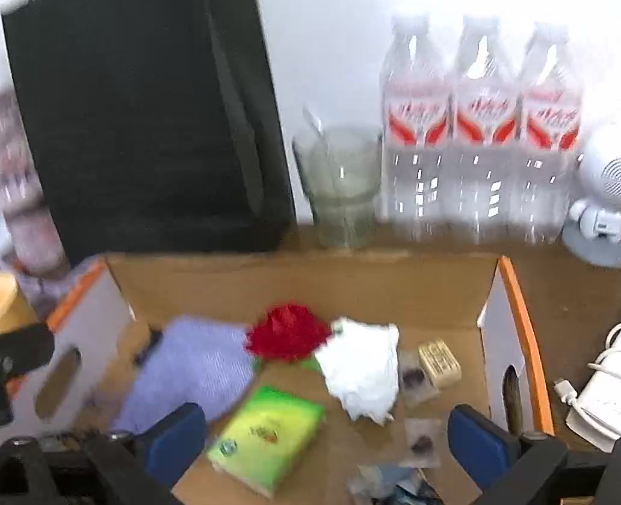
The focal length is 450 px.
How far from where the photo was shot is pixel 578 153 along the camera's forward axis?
360 mm

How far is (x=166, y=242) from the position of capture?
0.43 m

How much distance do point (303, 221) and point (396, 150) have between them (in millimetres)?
148

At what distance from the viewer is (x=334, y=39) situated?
15.65 inches

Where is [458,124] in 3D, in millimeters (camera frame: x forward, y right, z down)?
(368, 128, -115)

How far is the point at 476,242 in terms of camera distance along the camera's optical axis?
43.1 centimetres

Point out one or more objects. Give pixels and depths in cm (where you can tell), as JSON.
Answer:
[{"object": "little white robot speaker", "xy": [608, 190], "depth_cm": 34.6}, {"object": "brown table", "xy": [599, 304], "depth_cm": 33.1}, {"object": "empty glass", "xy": [343, 184]}]

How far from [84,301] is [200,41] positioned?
22.4cm

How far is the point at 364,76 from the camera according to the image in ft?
1.35

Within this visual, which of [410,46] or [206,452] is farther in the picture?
[410,46]

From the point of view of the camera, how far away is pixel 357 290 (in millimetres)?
327

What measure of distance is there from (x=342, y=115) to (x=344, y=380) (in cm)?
27.7

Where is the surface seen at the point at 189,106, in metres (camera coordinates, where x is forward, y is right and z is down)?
(0.346, -0.099, -0.122)

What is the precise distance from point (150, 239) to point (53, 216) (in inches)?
5.28

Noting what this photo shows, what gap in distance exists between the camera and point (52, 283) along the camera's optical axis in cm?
46.3

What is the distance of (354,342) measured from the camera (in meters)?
0.30

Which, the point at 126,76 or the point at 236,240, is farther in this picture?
the point at 236,240

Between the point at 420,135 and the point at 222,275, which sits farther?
the point at 420,135
